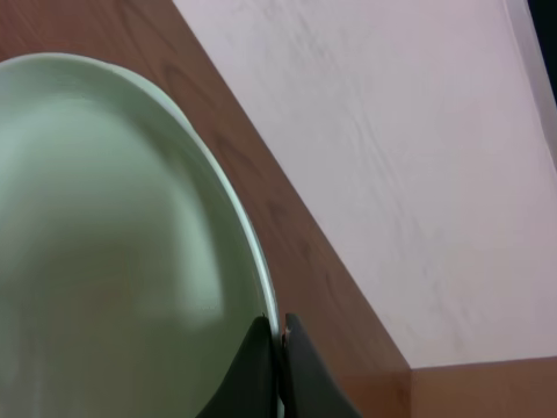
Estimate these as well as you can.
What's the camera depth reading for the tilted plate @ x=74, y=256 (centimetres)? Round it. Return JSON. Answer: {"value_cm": 12}
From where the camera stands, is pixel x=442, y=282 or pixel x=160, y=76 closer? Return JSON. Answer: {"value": "pixel x=160, y=76"}
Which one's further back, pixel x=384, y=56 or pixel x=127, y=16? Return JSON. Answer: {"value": "pixel x=384, y=56"}
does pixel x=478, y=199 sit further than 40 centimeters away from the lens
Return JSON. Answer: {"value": true}
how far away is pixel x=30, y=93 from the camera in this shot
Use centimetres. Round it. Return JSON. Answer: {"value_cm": 11}
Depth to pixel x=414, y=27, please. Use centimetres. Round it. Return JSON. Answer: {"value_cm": 45}
